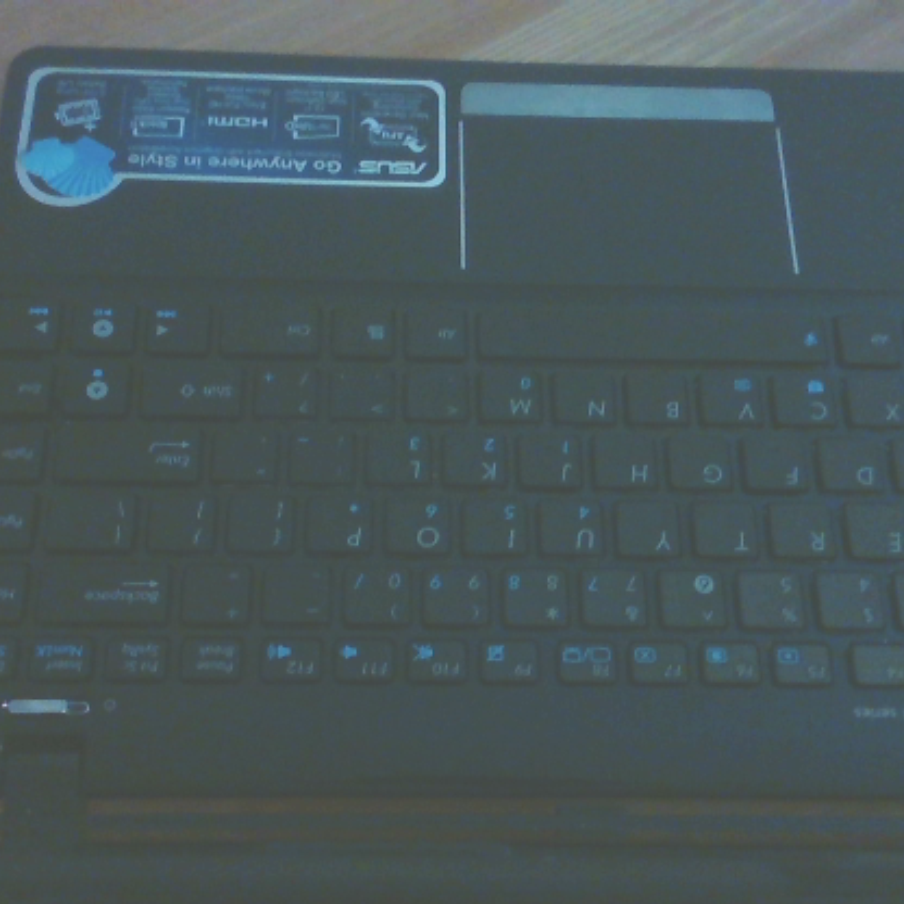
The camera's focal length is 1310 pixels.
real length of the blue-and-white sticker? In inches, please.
approx. 4.1 inches
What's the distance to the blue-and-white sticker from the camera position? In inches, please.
approx. 13.0 inches
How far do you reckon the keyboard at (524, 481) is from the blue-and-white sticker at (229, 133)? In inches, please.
approx. 4.7 inches
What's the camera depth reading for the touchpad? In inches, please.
approx. 13.0 inches
